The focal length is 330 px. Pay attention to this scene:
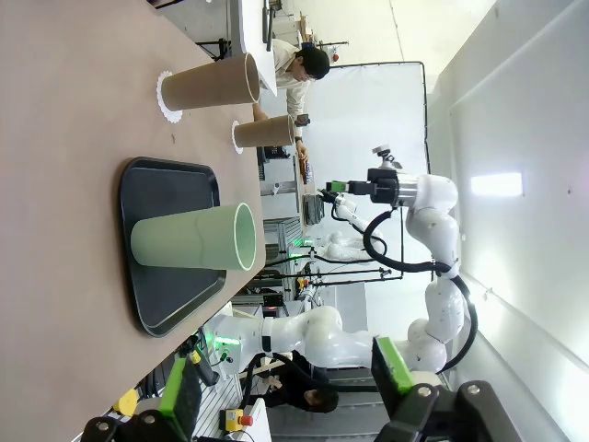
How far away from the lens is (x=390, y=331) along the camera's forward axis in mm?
3451

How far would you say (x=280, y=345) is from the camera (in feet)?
3.151

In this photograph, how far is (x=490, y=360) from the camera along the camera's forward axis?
281.0 centimetres

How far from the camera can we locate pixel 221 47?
2422mm

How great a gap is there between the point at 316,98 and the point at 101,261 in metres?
3.342

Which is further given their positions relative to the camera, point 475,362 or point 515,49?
point 475,362

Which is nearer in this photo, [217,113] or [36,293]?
[36,293]

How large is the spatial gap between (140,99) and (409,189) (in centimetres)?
64.5

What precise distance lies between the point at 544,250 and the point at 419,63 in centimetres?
235.4

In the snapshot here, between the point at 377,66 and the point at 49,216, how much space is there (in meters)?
3.628

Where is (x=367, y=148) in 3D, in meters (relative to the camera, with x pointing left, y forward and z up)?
(-0.831, 3.367, 0.833)

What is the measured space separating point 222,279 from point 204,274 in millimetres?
80

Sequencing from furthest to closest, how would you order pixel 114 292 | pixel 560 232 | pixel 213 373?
pixel 560 232
pixel 213 373
pixel 114 292

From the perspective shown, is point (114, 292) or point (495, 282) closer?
point (114, 292)

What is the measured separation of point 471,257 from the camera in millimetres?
3384

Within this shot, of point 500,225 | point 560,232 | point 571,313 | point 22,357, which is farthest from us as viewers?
point 500,225

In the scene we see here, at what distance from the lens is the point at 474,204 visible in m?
3.262

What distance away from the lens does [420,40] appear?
3.467m

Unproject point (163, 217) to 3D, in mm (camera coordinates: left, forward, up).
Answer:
(168, 427, 14)

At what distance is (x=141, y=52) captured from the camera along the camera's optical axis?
43.5 cm

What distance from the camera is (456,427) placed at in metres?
0.087

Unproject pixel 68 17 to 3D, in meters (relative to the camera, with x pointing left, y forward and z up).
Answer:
(0.254, 0.269, 0.243)

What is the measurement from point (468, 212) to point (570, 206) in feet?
5.535
